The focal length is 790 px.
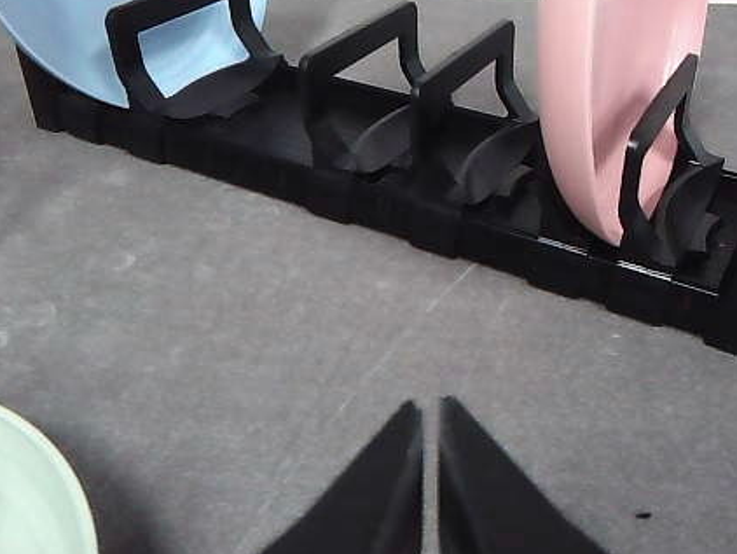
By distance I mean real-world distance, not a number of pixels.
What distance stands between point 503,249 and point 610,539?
14.1cm

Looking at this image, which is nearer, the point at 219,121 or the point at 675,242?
the point at 675,242

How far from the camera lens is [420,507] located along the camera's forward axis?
10.4 centimetres

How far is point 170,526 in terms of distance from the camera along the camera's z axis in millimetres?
252

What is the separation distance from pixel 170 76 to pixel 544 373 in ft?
0.949

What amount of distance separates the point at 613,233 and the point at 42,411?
0.222 meters

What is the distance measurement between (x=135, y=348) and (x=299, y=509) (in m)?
0.103

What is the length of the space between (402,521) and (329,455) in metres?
0.186

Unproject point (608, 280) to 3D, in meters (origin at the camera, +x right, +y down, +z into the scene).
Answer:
(0.100, 0.002, 0.325)

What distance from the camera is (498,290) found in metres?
0.342

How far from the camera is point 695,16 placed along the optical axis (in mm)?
389

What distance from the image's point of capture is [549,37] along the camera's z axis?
0.828 ft

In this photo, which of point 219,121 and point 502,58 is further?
point 219,121

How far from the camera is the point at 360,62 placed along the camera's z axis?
0.560 metres

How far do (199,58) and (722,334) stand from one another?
1.114ft

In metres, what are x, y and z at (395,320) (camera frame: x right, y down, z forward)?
(0.011, 0.018, 0.328)

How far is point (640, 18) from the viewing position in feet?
1.196

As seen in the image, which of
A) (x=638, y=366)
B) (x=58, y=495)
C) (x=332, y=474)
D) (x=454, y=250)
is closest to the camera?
(x=58, y=495)

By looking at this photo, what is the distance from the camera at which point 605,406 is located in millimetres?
287

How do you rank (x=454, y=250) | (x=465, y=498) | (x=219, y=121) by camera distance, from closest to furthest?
(x=465, y=498) < (x=454, y=250) < (x=219, y=121)

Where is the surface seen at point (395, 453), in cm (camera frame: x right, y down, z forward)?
(0.4, 2.3, 10.5)

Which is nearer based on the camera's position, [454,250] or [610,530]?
[610,530]

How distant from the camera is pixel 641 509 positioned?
25.1cm
